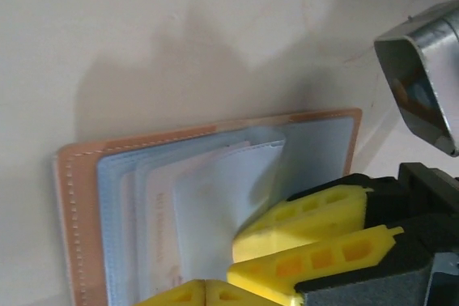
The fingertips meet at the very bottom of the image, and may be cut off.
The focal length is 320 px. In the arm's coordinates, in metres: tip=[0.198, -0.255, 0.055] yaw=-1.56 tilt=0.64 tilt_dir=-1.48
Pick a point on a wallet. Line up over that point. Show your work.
Wallet: pixel (154, 206)
Spot straight below the gripper: (153, 245)
Error right in the image: about 0.002 m
Error up in the image: about 0.016 m
Image right, in the arm's axes = (cos(yaw), sin(yaw)) = (cos(-1.56), sin(-1.56)) = (0.011, -1.000)
Image up, in the arm's axes = (-sin(yaw), cos(yaw)) = (1.000, 0.011)
Move = error right * image right + error up * image up = 0.002 * (0.011, -1.000) + 0.016 * (1.000, 0.011) = (0.016, -0.002) m
Target = tip + move = (0.198, -0.255) + (0.016, -0.002) = (0.214, -0.257) m
Distance to move = sqrt(0.016^2 + (-0.002)^2) = 0.016 m
Lined up already (within 0.02 m)? 0.016 < 0.02, so yes
